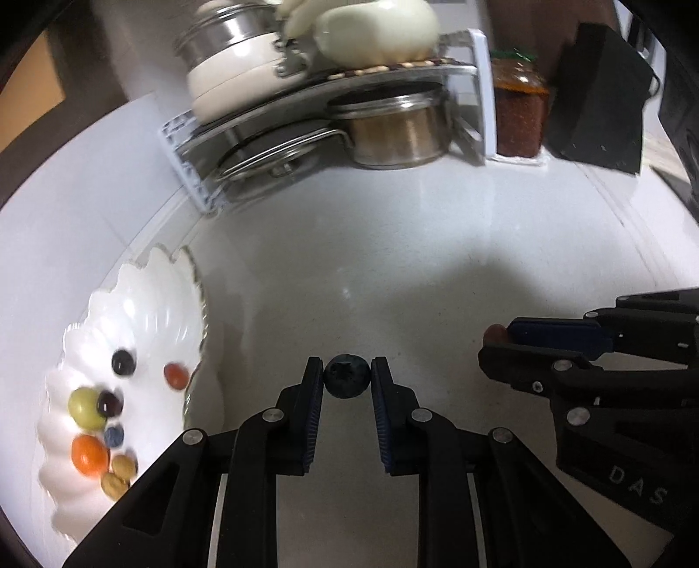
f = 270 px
Operator: Point to the white scalloped bowl.
Robot: 144,306
Operator: Need depth of point 333,415 from the camera.
Robot: Around 0.145 m.
Operator: Which is closer: point 210,180, point 233,149?
Robot: Point 210,180.
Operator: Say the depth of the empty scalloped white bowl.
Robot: Empty scalloped white bowl not found.
